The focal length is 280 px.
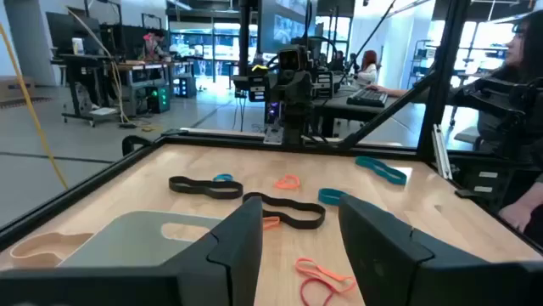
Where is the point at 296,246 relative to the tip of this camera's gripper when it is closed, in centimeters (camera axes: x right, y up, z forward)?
(2.1, -10.5, 26.9)

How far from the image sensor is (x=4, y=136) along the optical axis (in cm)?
325.4

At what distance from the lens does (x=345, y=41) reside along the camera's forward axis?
4.03 m

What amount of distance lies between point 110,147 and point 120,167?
298.1 cm

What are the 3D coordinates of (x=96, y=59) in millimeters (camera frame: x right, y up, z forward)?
(-2540, 1370, 3890)

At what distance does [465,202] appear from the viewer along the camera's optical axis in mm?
529

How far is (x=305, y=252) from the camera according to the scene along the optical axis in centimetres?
36.6

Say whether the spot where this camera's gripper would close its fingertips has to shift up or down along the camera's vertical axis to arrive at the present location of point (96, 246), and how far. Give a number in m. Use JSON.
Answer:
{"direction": "down", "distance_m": 0.059}

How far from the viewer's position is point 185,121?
3.98 metres

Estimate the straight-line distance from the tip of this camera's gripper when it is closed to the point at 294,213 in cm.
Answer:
35.9

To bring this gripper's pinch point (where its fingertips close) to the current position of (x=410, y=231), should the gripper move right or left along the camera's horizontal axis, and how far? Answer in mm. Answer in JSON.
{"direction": "right", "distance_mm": 26}

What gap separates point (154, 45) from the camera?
177.26 inches

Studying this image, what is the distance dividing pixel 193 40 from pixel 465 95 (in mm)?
4742

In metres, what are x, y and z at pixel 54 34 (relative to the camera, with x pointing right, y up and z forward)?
(-2.910, 1.610, 3.608)

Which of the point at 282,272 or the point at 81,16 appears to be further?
the point at 81,16

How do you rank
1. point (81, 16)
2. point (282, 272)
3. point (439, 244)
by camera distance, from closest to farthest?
1. point (439, 244)
2. point (282, 272)
3. point (81, 16)

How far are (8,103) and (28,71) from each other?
24.98 inches

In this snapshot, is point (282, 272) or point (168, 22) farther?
point (168, 22)

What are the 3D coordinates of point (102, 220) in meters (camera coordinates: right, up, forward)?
(-0.256, -0.097, 0.407)

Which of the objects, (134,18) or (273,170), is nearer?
(273,170)

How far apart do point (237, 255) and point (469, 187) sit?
86.5 cm

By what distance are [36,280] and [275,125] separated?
2.787 ft

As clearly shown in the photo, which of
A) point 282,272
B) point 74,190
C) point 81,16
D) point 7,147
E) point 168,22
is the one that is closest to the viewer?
point 282,272

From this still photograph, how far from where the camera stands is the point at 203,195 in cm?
49.9

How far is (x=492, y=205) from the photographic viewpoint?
2.450 ft

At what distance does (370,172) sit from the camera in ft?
2.12

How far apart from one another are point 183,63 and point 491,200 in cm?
491.3
